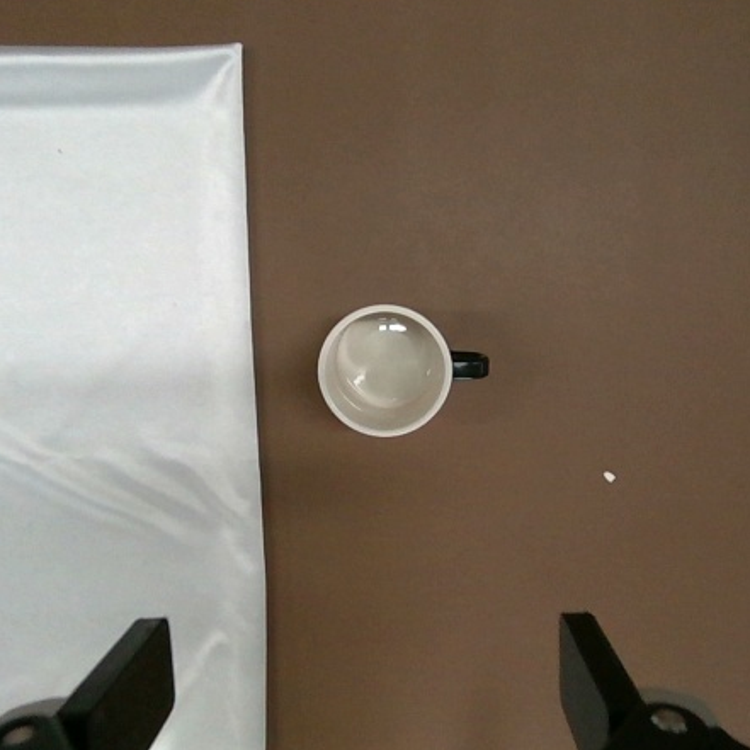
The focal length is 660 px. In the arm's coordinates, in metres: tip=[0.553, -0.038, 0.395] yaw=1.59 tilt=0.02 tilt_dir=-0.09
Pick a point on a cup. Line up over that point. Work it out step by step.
Cup: pixel (390, 366)
Where the gripper would land: (394, 394)
Error right in the picture ≈ -0.003 m
Error up in the picture ≈ 0.023 m
Picture right, in the arm's axes = (cos(yaw), sin(yaw)) = (cos(1.59), sin(1.59)) = (-0.019, 1.000)
Picture up, in the arm's axes = (-sin(yaw), cos(yaw)) = (-1.000, -0.019)
Move = error right · picture right + error up · picture up = -0.003 · (-0.019, 1.000) + 0.023 · (-1.000, -0.019) = (-0.023, -0.003) m
New position = tip + move = (0.553, -0.038) + (-0.023, -0.003) = (0.530, -0.041) m
Length of the move = √((-0.023)² + (-0.003)²) = 0.023 m
Lined up before the move (within 0.02 m)? 0.023 ≥ 0.02, so no
